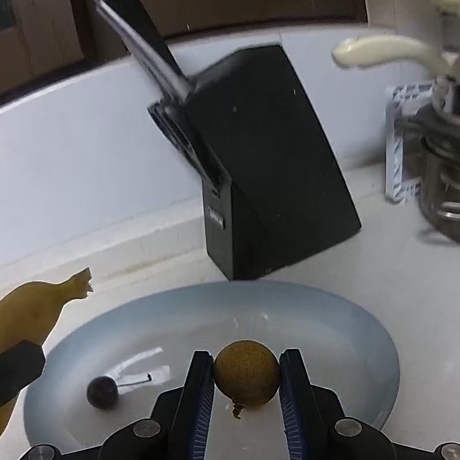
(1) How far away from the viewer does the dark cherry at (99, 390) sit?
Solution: Approx. 10.0 in
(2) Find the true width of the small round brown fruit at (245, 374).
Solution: Approx. 0.8 in
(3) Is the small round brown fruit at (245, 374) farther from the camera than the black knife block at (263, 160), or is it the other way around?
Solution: The black knife block
